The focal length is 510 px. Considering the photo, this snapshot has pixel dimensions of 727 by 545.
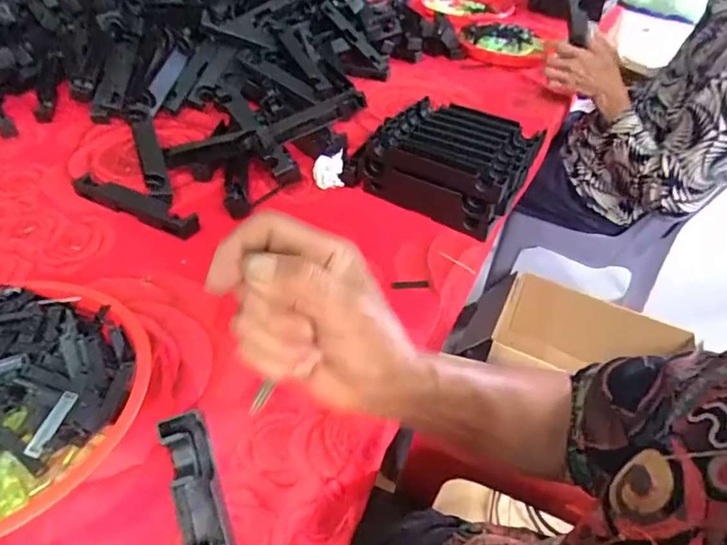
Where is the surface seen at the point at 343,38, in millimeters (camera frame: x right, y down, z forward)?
(-42, -494, 1078)

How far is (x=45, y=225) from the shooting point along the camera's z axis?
662 mm

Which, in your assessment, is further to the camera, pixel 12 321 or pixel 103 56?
pixel 103 56

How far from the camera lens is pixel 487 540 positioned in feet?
1.32

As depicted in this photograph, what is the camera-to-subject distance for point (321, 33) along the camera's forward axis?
3.522 feet

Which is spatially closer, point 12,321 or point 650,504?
point 650,504

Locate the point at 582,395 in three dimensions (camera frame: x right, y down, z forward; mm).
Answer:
(152, 85, 354)

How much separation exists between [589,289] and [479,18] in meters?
0.78

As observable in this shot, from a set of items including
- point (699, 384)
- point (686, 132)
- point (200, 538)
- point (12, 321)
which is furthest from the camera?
point (686, 132)

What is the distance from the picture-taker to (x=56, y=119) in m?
0.88

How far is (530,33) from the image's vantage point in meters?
1.26

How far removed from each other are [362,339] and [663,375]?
0.19 m

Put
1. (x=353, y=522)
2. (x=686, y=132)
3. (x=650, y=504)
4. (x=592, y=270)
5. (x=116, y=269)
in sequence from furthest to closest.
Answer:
1. (x=592, y=270)
2. (x=686, y=132)
3. (x=116, y=269)
4. (x=353, y=522)
5. (x=650, y=504)

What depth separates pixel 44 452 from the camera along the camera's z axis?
0.35 meters

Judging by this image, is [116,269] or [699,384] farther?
[116,269]

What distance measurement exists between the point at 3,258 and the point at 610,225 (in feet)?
3.24

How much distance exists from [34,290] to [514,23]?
1.29 m

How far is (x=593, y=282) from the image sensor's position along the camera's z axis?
1.10 metres

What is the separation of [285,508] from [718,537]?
29.7cm

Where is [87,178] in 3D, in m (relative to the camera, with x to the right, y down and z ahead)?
(-0.388, -0.132, 0.719)

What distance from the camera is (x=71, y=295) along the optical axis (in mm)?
464

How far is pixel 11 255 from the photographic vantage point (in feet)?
2.00

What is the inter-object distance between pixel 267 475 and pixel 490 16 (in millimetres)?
1326
